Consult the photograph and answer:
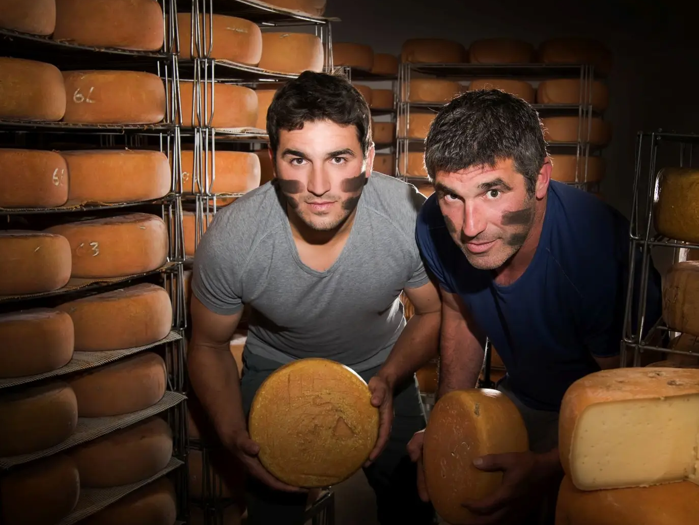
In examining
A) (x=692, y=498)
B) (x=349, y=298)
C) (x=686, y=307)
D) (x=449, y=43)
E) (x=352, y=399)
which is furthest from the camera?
(x=449, y=43)

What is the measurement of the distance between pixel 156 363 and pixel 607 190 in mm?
3992

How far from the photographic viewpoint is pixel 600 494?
3.28 ft

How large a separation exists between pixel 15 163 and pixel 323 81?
836 millimetres

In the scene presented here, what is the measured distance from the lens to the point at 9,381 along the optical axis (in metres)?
1.86

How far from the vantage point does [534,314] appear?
4.98ft

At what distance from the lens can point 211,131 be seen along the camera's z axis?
2436 mm

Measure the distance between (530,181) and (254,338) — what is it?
105 cm

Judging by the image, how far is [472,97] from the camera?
1348mm

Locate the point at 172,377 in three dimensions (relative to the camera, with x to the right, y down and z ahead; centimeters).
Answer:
(-62, 41, 248)

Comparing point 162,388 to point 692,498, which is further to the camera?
point 162,388

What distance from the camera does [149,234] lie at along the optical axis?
2.22 m

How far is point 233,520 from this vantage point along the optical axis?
256 cm

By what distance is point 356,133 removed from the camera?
5.49 ft

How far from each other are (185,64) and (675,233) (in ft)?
6.08

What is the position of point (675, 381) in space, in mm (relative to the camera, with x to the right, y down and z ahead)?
(511, 187, 1050)

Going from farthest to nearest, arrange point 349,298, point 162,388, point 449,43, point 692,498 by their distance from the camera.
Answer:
point 449,43, point 162,388, point 349,298, point 692,498

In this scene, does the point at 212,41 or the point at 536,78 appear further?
the point at 536,78

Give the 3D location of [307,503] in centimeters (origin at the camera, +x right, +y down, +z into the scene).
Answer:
(-16, 91, 263)

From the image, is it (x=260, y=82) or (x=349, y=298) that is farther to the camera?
(x=260, y=82)

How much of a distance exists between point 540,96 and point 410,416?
3102mm

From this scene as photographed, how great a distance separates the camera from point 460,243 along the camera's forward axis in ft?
4.39

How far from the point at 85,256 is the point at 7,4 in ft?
2.34
